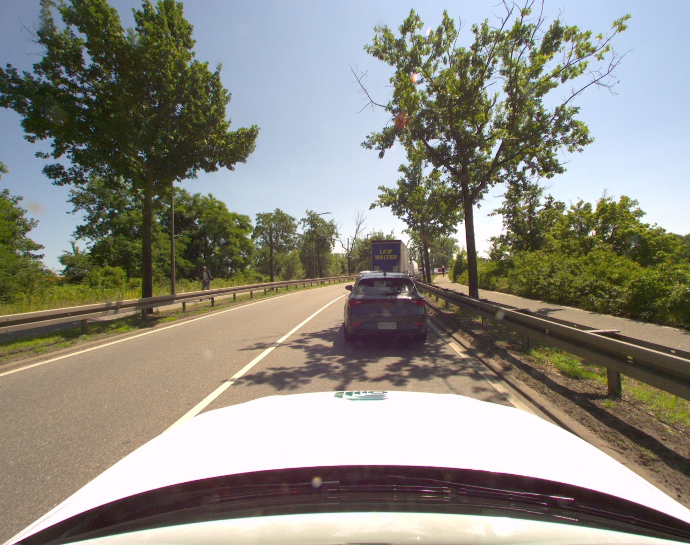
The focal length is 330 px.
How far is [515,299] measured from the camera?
12.4 metres

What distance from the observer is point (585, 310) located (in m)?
8.88

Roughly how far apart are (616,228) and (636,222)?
34.7 inches

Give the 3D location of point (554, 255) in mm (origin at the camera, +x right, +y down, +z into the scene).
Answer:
(7976, -621, 12132)

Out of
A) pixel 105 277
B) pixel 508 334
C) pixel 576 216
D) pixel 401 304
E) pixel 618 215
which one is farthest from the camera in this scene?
pixel 105 277

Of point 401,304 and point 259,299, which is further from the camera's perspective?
point 259,299

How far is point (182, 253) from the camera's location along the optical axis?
34.6 metres

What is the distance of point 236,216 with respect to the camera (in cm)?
4105

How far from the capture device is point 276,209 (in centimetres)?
5965

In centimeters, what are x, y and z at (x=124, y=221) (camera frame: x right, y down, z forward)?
(-1747, -402, 2646)

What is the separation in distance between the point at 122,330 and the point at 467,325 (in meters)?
8.37

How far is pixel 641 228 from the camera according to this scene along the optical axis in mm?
11609

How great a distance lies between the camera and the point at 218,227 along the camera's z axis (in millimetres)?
38528

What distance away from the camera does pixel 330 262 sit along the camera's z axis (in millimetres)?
48590

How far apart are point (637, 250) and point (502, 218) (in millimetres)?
8505

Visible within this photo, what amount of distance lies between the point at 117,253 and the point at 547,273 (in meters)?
28.1

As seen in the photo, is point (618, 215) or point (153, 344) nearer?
point (153, 344)

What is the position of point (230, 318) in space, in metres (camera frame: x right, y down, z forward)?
(-3.71, 1.46, 10.81)

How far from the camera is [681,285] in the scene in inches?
245

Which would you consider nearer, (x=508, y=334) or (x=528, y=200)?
(x=508, y=334)

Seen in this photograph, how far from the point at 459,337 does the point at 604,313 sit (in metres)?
4.55

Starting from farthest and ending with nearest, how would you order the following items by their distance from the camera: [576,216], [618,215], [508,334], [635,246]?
[576,216]
[618,215]
[635,246]
[508,334]

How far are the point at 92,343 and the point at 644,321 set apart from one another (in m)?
11.8
